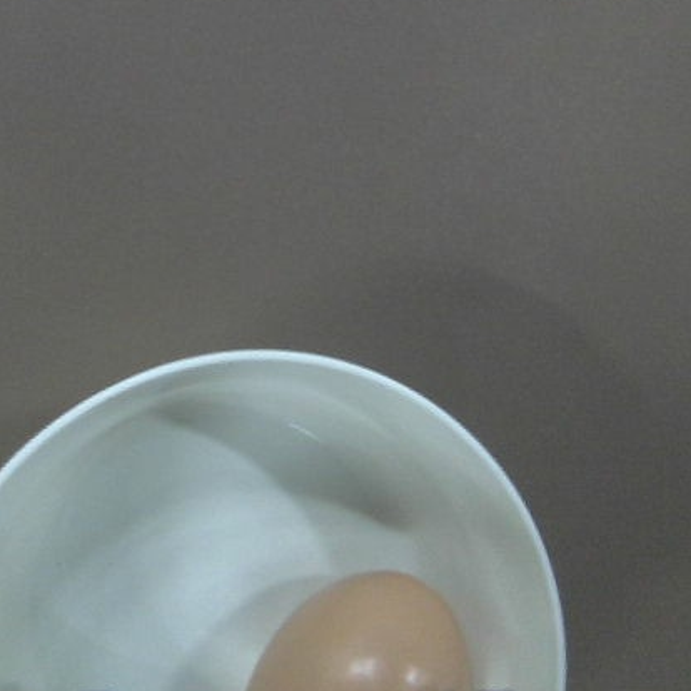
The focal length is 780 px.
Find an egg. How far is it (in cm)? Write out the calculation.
Location: (378, 633)
Edge pixels: (276, 633), (461, 633)
Size in pixels = 461 − 276 = 185 px
Physical size ≈ 3.8 cm
Depth = focal length × physical size / size in pixels = 780 × 3.8 / 185 = 16.0 cm
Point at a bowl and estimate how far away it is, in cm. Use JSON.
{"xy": [132, 558], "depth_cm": 17.5}
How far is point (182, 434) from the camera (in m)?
0.178
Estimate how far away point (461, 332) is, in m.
0.195
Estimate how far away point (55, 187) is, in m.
0.178
